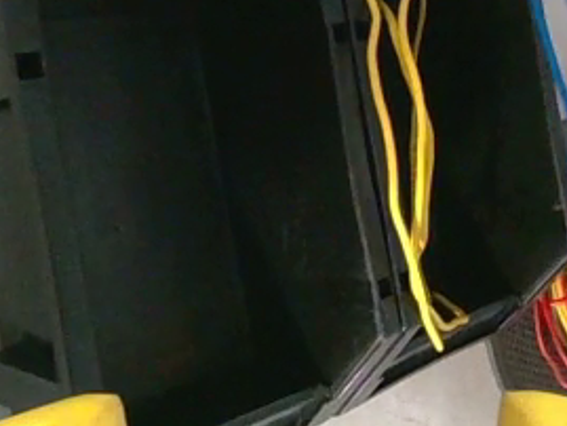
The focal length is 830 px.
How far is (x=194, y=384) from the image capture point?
1.085 ft

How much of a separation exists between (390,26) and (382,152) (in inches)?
1.80

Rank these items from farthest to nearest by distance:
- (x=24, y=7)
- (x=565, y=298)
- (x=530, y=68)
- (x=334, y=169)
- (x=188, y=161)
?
(x=565, y=298)
(x=530, y=68)
(x=188, y=161)
(x=334, y=169)
(x=24, y=7)

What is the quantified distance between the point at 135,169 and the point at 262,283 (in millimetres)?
67

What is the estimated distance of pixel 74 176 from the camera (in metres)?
0.300

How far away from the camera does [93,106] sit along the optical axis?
0.999 ft

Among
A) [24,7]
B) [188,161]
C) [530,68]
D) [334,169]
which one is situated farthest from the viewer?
[530,68]

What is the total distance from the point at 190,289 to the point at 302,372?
5.4cm

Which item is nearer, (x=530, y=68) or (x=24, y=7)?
(x=24, y=7)

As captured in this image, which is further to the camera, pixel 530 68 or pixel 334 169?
pixel 530 68

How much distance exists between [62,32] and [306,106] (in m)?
0.092

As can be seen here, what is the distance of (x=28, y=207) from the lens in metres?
0.217

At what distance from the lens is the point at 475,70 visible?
0.375 metres

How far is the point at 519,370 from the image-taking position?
434mm

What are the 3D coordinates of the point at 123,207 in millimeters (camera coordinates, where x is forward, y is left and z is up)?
(313, 60, 3)

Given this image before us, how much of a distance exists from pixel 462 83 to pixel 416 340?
0.402ft

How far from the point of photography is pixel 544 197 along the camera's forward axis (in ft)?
1.199

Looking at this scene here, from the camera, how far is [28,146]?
0.693 ft

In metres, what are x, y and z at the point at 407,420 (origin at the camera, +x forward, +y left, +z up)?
(0.406, -0.060, -0.098)

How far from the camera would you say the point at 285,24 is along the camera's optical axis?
0.289 metres

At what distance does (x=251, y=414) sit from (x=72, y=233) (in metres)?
0.109

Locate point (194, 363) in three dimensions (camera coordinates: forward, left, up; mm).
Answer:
(331, 34, -58)
